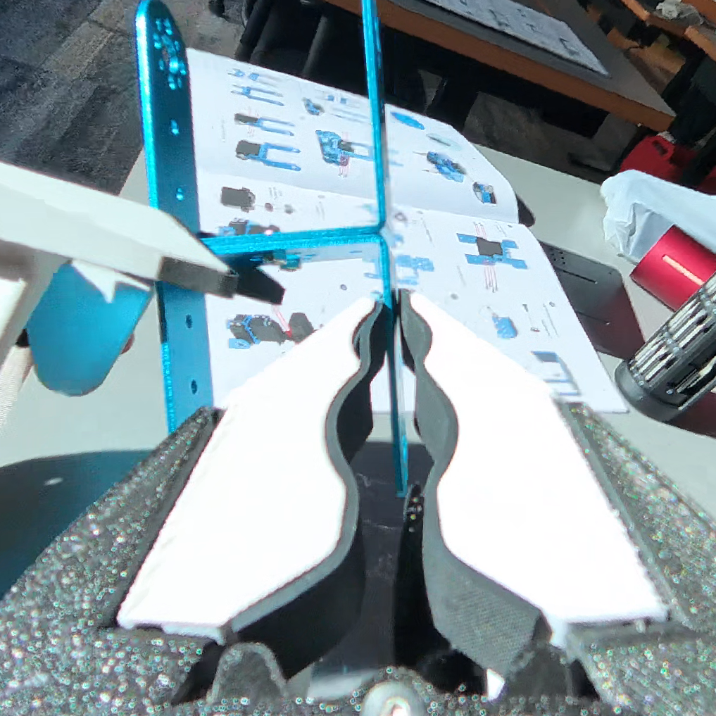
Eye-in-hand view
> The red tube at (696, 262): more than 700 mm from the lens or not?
no
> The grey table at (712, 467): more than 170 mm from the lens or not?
yes
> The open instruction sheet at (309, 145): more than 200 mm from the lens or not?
yes
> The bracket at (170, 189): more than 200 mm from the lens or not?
no
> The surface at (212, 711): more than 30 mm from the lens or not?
yes
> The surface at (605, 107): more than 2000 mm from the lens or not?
no
